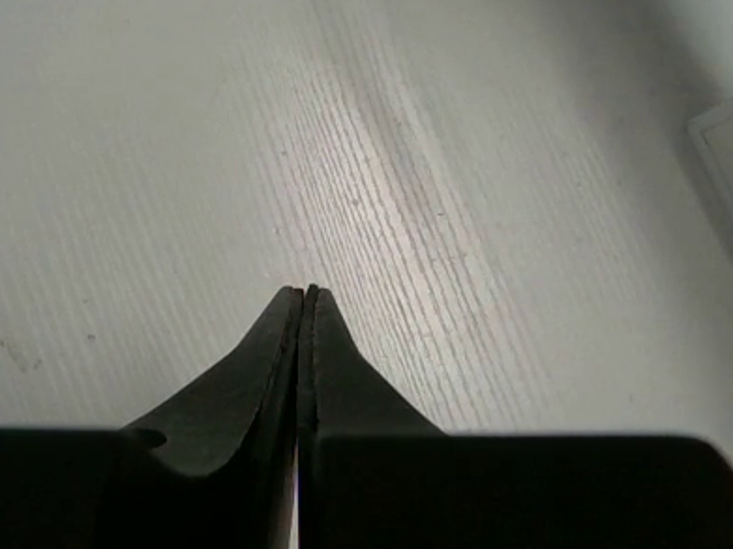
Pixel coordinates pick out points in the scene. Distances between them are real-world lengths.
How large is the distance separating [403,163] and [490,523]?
273 millimetres

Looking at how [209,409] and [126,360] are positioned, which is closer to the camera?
[209,409]

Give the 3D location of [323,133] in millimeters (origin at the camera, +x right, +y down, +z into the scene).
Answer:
(-18, -57, 296)

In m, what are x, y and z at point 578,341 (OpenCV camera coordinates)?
(0.085, 0.027, 0.302)

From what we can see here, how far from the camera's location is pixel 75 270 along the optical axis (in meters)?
0.274

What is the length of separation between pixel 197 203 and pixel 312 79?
0.070m

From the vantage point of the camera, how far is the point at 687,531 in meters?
0.033

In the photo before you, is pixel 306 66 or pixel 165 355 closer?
pixel 165 355

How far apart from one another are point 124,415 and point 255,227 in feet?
0.280

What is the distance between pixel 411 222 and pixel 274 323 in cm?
17.7

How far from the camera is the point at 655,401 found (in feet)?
0.998

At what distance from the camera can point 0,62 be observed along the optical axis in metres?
0.279

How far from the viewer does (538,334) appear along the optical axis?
0.984 feet

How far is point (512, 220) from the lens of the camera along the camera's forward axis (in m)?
0.304

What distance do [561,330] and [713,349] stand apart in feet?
0.217

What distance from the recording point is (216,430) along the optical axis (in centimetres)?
8.1

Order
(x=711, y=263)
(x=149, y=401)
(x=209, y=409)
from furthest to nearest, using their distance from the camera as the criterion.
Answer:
(x=711, y=263) > (x=149, y=401) > (x=209, y=409)

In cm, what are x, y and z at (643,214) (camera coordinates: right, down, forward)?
(11.7, -2.6, 31.4)

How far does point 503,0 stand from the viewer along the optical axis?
1.038 ft

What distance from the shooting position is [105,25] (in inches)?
11.30

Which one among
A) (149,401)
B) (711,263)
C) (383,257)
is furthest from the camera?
(711,263)

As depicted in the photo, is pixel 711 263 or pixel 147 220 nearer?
pixel 147 220

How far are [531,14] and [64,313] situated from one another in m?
0.231
